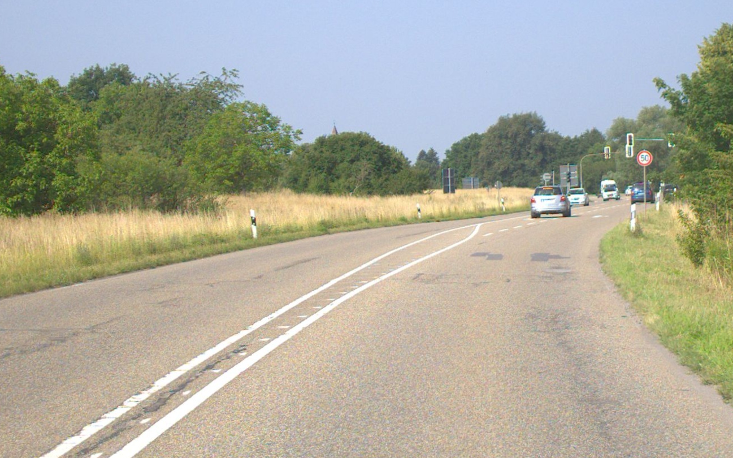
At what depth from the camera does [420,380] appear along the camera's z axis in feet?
53.5

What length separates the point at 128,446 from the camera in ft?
38.9

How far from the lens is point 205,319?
23514mm

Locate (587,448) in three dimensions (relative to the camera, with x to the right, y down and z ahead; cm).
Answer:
(139, 137, 1217)

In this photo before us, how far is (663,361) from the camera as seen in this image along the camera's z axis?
18.7 meters

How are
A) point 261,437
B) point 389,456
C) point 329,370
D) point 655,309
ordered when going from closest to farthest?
point 389,456 < point 261,437 < point 329,370 < point 655,309

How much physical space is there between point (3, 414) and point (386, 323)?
32.6ft

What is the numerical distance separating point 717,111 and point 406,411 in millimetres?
60960

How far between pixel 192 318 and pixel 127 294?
18.0 ft

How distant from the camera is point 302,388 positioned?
15520 mm

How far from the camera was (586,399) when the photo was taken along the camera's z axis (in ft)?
49.6

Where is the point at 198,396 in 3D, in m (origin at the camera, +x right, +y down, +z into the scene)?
(-1.26, 1.25, 14.59)

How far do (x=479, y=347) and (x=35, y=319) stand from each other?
19.9 feet

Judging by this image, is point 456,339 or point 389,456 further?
point 456,339

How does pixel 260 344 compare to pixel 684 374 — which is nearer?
pixel 684 374

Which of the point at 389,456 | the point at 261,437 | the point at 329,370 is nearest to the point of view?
the point at 389,456

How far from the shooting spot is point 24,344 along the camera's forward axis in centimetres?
1954

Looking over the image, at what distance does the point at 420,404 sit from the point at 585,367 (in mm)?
3923

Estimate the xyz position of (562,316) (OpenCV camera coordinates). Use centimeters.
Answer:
(252, 113, 2493)

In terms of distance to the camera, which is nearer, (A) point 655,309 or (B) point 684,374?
(B) point 684,374

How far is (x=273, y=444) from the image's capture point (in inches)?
475

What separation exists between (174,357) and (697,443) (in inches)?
271

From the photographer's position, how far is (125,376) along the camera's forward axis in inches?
639
